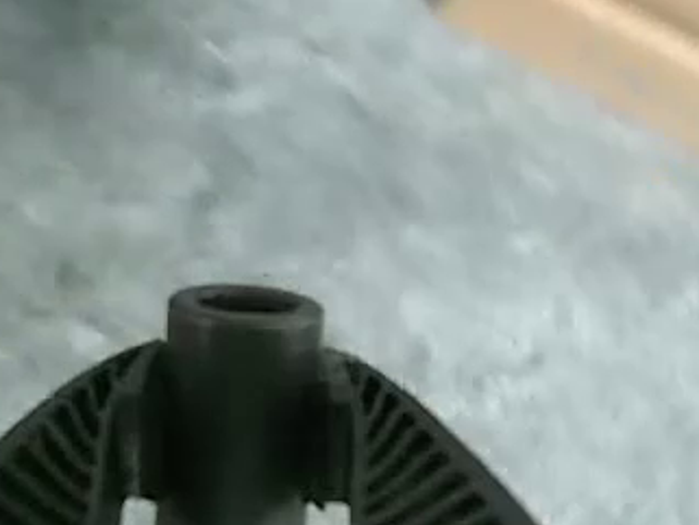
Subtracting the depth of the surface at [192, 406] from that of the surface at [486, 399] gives 13 centimetres.
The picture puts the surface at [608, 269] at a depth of 24 centimetres.
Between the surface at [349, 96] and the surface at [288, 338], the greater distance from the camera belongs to the surface at [349, 96].
